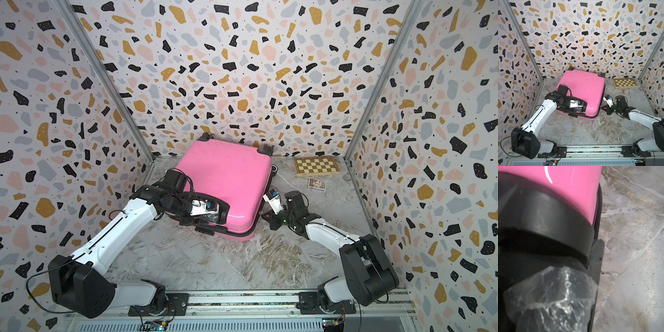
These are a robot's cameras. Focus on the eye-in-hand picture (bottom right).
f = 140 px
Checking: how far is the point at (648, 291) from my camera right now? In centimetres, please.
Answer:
about 26.3 cm
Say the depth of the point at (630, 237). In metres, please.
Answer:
about 0.276 m
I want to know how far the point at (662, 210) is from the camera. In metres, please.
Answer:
about 0.283 m
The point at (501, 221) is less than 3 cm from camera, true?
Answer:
no
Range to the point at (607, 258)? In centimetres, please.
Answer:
about 26.9 cm
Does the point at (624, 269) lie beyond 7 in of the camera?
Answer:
yes
